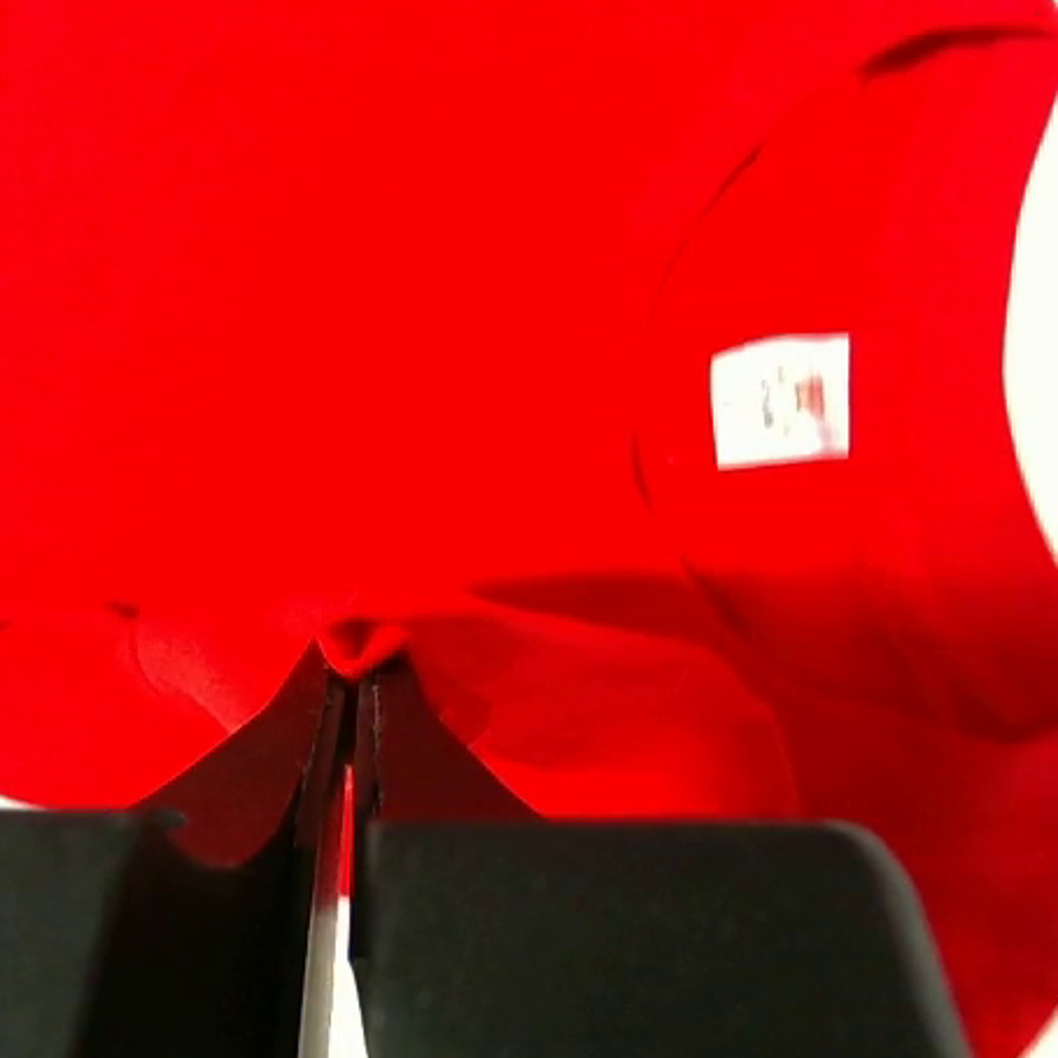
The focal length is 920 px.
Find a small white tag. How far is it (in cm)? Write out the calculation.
Location: (779, 399)
Endpoints: (711, 405), (849, 399)
Size in the image = sqrt((849 - 711)**2 + (405 - 399)**2) = 138 px
Real size ~ 3.0 cm
Distance from the camera = focal length * real size / size in the image = 920 * 3.0 / 138 = 20.0 cm
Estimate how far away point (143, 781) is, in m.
0.377
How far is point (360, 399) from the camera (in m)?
0.280
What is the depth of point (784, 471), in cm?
21.3
